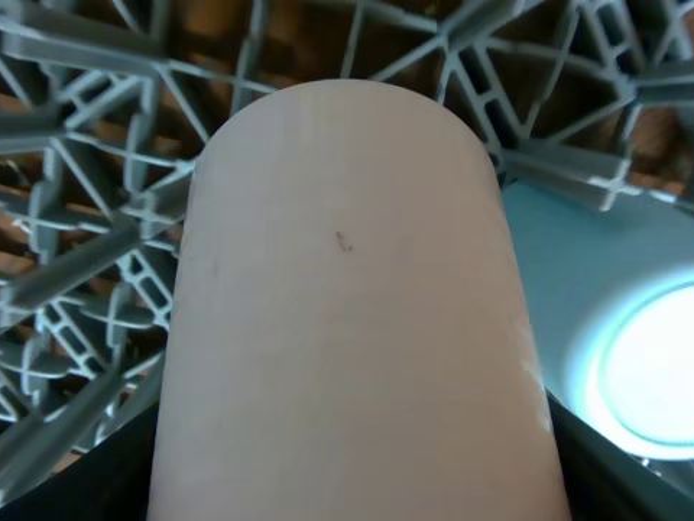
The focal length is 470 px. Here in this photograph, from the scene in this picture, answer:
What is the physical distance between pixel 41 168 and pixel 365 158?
18.4cm

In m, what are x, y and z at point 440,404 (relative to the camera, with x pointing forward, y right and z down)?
(0.068, 0.013, 0.021)

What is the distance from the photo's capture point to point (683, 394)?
120mm

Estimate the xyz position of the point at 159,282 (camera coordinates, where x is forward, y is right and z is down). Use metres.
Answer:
(0.210, -0.084, 0.010)

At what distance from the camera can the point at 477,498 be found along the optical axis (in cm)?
6.4

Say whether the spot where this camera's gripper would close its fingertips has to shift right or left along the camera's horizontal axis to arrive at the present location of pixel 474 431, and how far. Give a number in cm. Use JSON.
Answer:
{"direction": "right", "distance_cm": 2.0}

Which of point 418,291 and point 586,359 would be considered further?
point 586,359

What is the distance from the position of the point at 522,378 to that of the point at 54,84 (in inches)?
7.97

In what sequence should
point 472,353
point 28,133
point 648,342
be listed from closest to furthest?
point 472,353 < point 648,342 < point 28,133

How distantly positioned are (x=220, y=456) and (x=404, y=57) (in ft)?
0.524

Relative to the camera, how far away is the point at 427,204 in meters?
0.084

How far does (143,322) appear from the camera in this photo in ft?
0.693

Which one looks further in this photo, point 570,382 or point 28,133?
point 28,133

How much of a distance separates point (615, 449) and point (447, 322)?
0.107 ft

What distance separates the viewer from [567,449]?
81 millimetres

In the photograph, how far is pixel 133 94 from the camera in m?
0.188

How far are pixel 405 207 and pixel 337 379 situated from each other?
3.2 centimetres

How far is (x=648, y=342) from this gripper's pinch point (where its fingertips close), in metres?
0.080

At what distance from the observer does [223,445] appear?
0.220 feet

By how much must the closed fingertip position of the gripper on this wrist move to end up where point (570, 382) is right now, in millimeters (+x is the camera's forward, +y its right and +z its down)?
(26, 59, -3)

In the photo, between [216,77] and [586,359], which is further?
[216,77]

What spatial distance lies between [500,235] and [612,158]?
0.050m

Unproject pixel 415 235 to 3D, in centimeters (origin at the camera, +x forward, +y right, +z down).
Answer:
(8.0, 1.2, -0.4)

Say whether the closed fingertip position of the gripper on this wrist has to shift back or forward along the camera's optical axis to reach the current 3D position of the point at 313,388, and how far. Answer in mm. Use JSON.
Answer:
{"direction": "back", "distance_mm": 28}

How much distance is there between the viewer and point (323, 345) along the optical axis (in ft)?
0.228

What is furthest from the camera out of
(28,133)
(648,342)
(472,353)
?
(28,133)

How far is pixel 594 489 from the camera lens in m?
0.073
